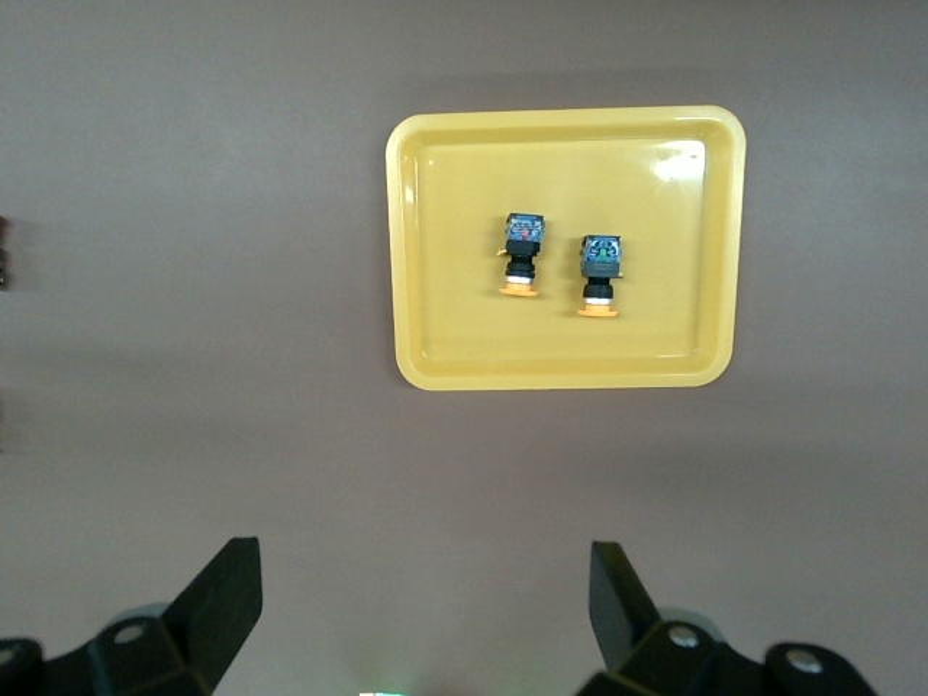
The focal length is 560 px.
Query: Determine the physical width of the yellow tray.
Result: about 33.0 centimeters
